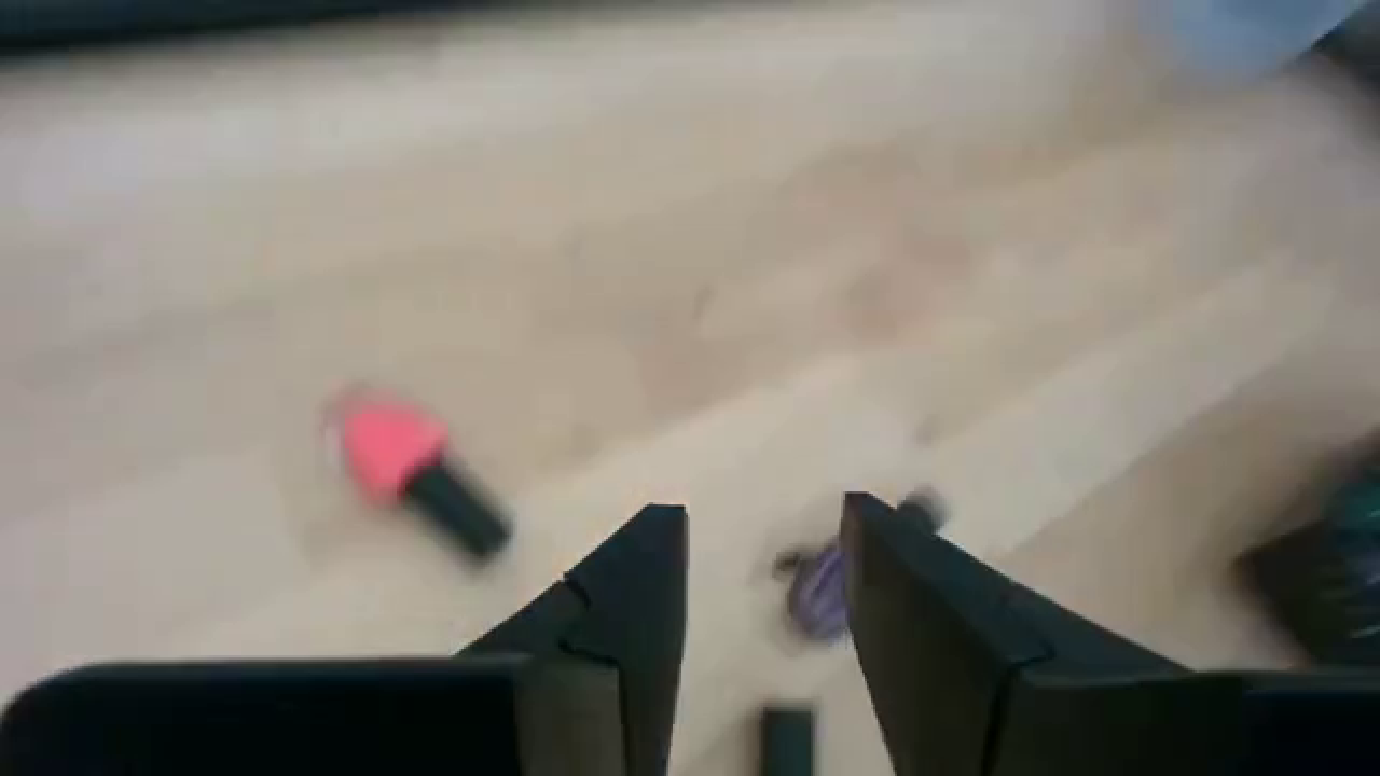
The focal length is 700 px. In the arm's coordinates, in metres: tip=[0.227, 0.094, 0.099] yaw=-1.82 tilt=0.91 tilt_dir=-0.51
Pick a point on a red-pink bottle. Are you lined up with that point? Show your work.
Red-pink bottle: pixel (410, 466)
Where the gripper would land, going straight down: (611, 646)
Offset right in the picture ~ -0.063 m
Offset up in the picture ~ 0.044 m
Picture right, in the arm's axes = (cos(yaw), sin(yaw)) = (cos(-1.82), sin(-1.82)) = (-0.247, -0.969)
Picture up, in the arm's axes = (-sin(yaw), cos(yaw)) = (0.969, -0.247)
Move = offset right * picture right + offset up * picture up = -0.063 * (-0.247, -0.969) + 0.044 * (0.969, -0.247) = (0.058, 0.050) m
Target = tip + move = (0.227, 0.094) + (0.058, 0.050) = (0.285, 0.144) m
Distance to move = sqrt(0.058**2 + 0.050**2) = 0.077 m
Lined up (within 0.02 m)? 0.077 >= 0.02, so no
